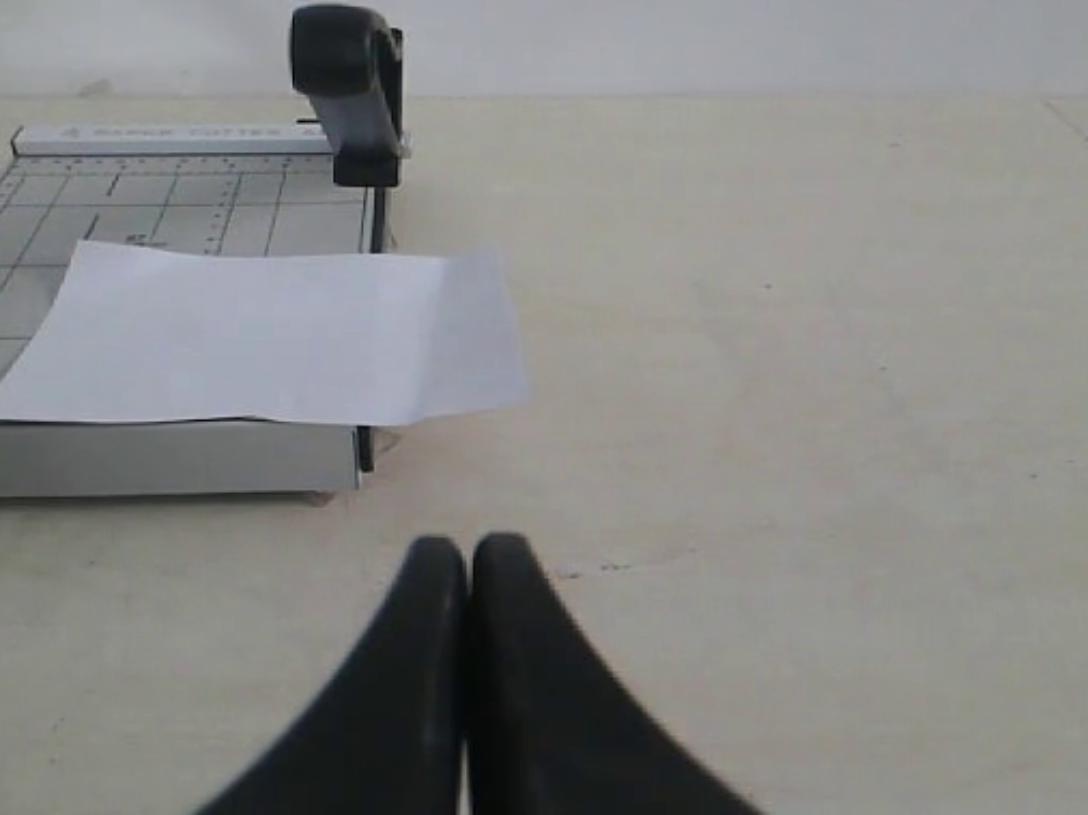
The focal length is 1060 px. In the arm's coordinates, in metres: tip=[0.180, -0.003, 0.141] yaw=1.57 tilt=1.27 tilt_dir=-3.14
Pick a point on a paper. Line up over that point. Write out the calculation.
Paper: pixel (151, 334)
Going straight down, the gripper lands: below the image
Gap right in the image ≈ -0.118 m
Gap up in the image ≈ 0.242 m
Image right, in the arm's axes = (cos(yaw), sin(yaw)) = (cos(1.57), sin(1.57)) = (0.001, 1.000)
Image up, in the arm's axes = (-sin(yaw), cos(yaw)) = (-1.000, 0.001)
Move = gap right * image right + gap up * image up = -0.118 * (0.001, 1.000) + 0.242 * (-1.000, 0.001) = (-0.242, -0.118) m
Target = tip + move = (0.180, -0.003) + (-0.242, -0.118) = (-0.062, -0.121) m
Length of the move = sqrt((-0.242)^2 + (-0.118)^2) = 0.269 m
Lined up to begin with (within 0.02 m)? 0.269 >= 0.02, so no
